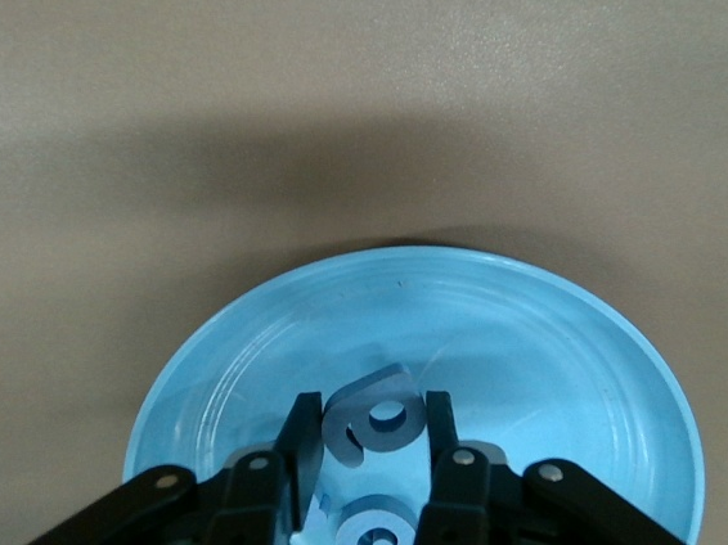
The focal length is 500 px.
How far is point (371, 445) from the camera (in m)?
0.152
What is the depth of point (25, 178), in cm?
16.2
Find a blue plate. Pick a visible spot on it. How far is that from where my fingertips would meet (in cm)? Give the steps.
Where the fingertips would meet: at (372, 419), depth ≈ 16.4 cm
Blue plate: at (547, 372), depth ≈ 17.7 cm
Forward = object depth - fingertip depth = 17.7 - 16.4 = 1.3 cm
Right of the fingertips ≈ 6.1 cm
Down from the fingertips ≈ -1.2 cm
Straight-line distance = √(forward² + right² + down²) = √(1.3² + 6.1² + (-1.2)²) = 6.4 cm
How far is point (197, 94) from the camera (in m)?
0.156
